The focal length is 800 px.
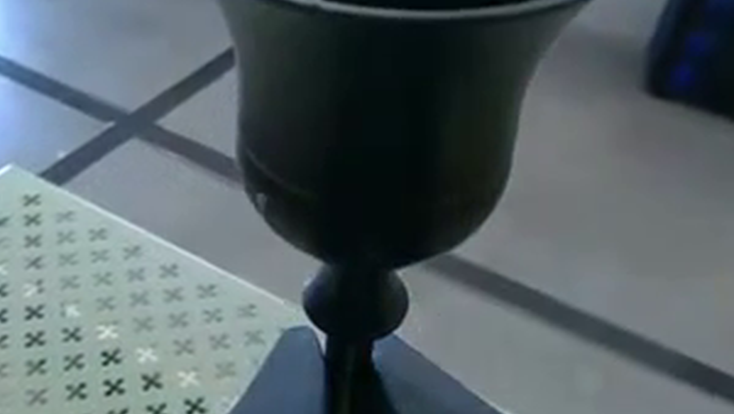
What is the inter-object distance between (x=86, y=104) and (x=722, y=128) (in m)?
1.767

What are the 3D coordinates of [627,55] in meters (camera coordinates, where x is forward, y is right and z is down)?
(2.639, 0.815, -0.478)

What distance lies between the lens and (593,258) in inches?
72.88

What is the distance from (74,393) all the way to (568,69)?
2.450 metres

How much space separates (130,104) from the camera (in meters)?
2.105

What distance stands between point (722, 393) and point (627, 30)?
1525mm

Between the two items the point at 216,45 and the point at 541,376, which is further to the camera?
the point at 216,45

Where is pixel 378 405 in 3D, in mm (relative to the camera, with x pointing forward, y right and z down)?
(88, 1, 22)

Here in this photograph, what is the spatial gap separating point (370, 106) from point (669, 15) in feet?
8.242

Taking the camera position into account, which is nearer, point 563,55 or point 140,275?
point 140,275

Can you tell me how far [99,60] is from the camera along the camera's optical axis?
7.386ft

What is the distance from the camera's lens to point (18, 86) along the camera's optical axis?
2098 millimetres

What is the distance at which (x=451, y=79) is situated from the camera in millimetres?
72

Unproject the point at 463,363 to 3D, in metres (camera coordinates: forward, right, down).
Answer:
(1.556, 0.182, 0.303)

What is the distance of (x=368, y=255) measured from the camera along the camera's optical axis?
0.085m

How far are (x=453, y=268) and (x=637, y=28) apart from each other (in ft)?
4.753

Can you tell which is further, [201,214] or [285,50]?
[201,214]

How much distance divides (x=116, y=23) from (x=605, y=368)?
1.738m

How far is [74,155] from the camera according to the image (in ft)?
6.210

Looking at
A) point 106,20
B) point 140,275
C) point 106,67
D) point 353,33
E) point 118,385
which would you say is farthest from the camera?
point 106,20

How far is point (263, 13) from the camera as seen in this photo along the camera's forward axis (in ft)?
0.227

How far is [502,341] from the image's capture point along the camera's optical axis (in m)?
1.617

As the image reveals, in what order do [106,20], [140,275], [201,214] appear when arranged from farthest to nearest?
[106,20]
[201,214]
[140,275]
